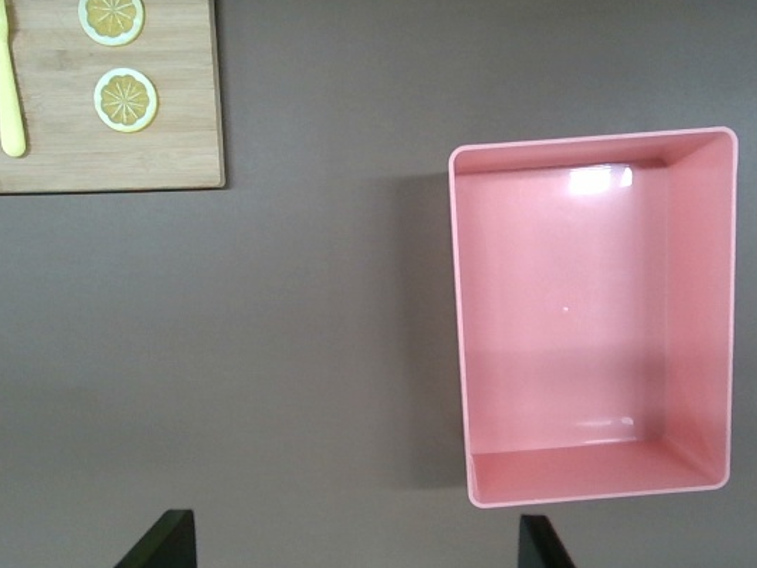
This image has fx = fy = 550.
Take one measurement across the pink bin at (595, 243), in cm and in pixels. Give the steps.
Real span: about 24.8 cm
Edge pixels: (459, 326), (731, 309)
Span in pixels = sqrt((731 - 459)^2 + (326 - 309)^2) = 273 px
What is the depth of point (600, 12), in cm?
52.7
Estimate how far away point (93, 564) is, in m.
0.62
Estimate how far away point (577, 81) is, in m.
0.54
